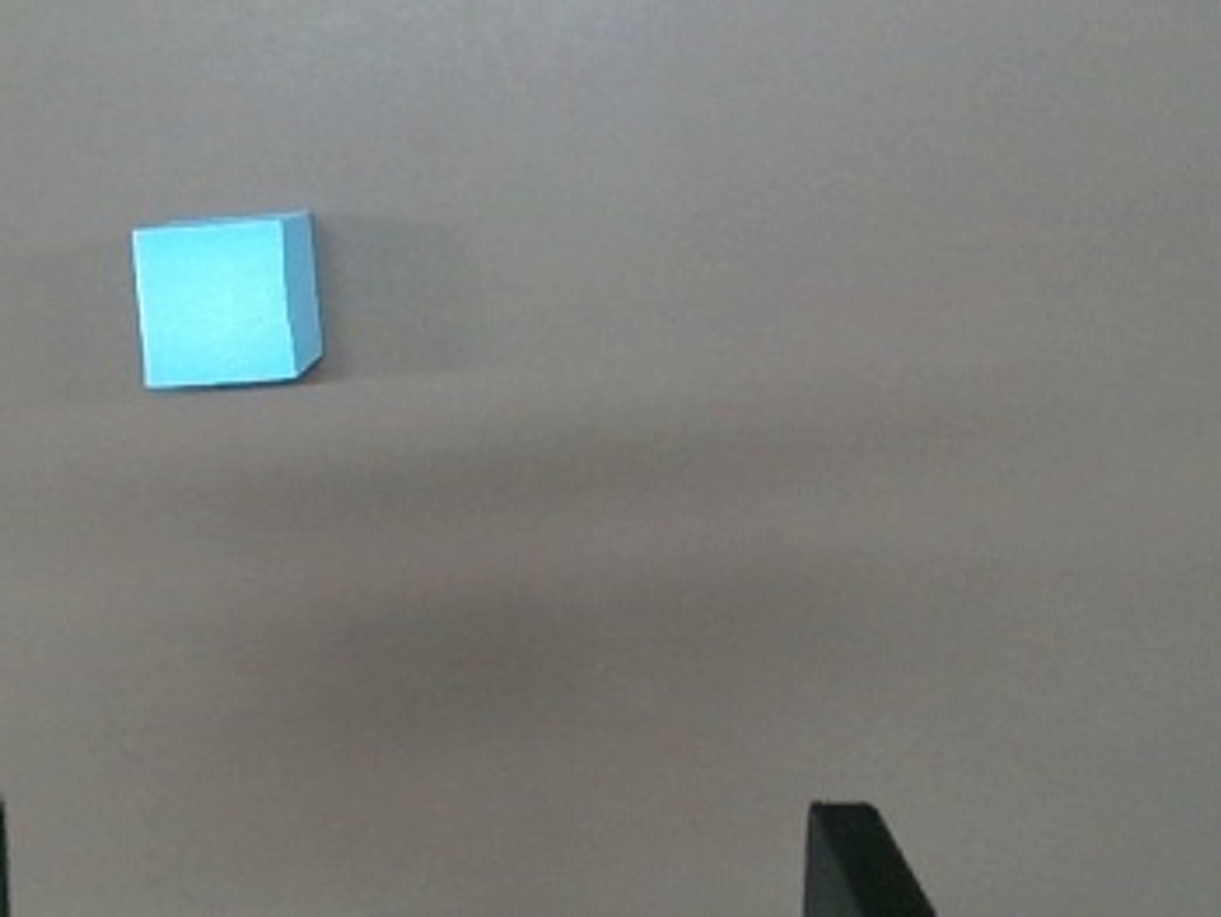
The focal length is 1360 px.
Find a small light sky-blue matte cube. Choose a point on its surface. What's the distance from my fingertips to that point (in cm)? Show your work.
Where the fingertips would meet: at (412, 828), depth ≈ 16.4 cm
Small light sky-blue matte cube: at (225, 285), depth ≈ 50.5 cm
Ahead = object depth - fingertip depth = 50.5 - 16.4 = 34.1 cm
Right of the fingertips ≈ -9.1 cm
Down from the fingertips ≈ -7.4 cm
Distance = sqrt(ahead^2 + right^2 + down^2) = sqrt(34.1^2 + (-9.1)^2 + (-7.4)^2) = 36.1 cm
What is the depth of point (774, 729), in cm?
59.0
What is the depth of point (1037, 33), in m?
0.543
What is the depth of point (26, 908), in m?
0.616
